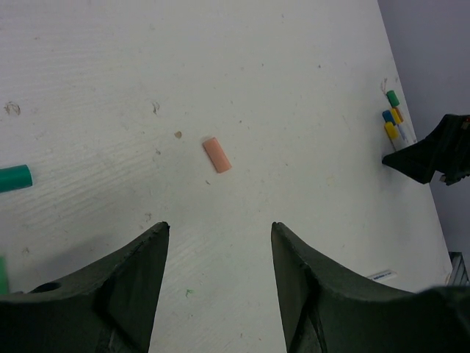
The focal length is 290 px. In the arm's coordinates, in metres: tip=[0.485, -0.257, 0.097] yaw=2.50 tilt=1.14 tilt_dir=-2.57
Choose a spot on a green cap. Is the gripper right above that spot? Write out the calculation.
Green cap: pixel (15, 178)
Spot straight below the gripper: (158, 227)
Offset right in the image ≈ -0.089 m
Offset up in the image ≈ 0.025 m
Image right, in the arm's axes = (cos(yaw), sin(yaw)) = (cos(2.50), sin(2.50)) = (-0.801, 0.598)
Image up, in the arm's axes = (-sin(yaw), cos(yaw)) = (-0.598, -0.801)
Move = offset right × image right + offset up × image up = -0.089 × (-0.801, 0.598) + 0.025 × (-0.598, -0.801) = (0.056, -0.073) m
Goal = tip + move = (0.485, -0.257) + (0.056, -0.073) = (0.541, -0.330) m
Distance to move = √(0.056² + (-0.073)²) = 0.092 m
Lined up (within 0.02 m)? 0.092 ≥ 0.02, so no
